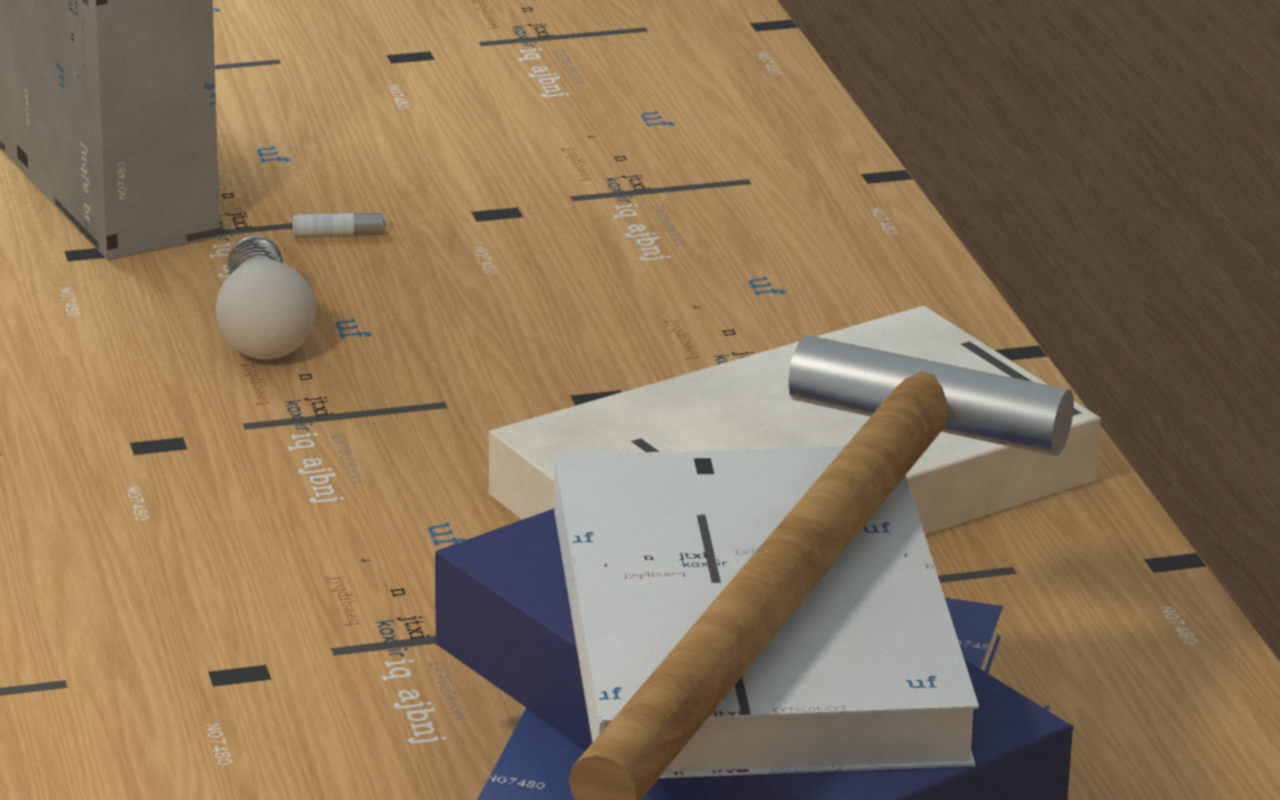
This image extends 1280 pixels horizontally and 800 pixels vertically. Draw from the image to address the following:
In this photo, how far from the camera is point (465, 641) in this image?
1694 millimetres

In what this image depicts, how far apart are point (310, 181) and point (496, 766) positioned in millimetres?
620

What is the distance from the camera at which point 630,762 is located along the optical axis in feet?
4.825

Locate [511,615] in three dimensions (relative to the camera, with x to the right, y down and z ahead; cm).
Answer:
(-4.9, 8.2, 166.1)

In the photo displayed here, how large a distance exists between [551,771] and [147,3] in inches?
22.51

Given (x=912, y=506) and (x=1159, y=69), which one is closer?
(x=912, y=506)

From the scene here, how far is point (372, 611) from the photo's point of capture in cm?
181.9

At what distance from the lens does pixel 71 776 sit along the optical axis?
5.589 feet

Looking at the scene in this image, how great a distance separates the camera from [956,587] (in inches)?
72.64

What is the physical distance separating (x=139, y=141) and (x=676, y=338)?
10.85 inches

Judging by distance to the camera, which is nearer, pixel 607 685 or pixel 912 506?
pixel 607 685

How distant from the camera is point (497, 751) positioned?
1.725 meters

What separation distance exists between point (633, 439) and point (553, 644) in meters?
0.258

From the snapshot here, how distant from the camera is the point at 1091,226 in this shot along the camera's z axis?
170.78 inches

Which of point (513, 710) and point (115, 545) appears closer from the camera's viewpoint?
point (513, 710)

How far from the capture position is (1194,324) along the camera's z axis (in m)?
4.149

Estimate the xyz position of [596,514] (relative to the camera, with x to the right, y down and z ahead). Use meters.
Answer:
(-0.017, 0.044, 1.669)
